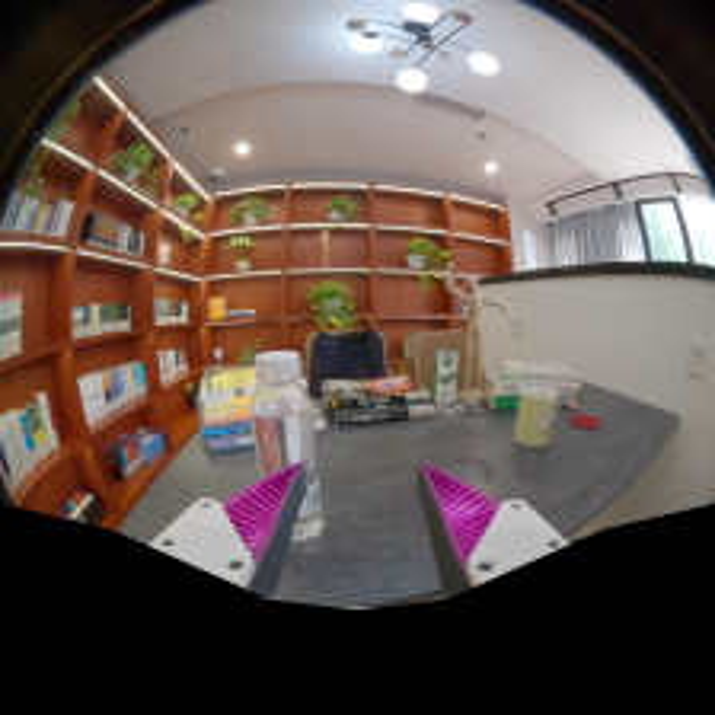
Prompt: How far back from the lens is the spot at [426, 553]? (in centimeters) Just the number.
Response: 22

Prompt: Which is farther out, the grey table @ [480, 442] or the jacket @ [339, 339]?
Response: jacket

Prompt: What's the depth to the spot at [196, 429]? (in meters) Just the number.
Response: 1.92

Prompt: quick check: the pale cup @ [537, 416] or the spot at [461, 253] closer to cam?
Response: pale cup @ [537, 416]

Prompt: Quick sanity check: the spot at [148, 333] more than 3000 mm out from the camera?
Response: No.

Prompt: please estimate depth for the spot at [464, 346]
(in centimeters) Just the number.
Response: 135

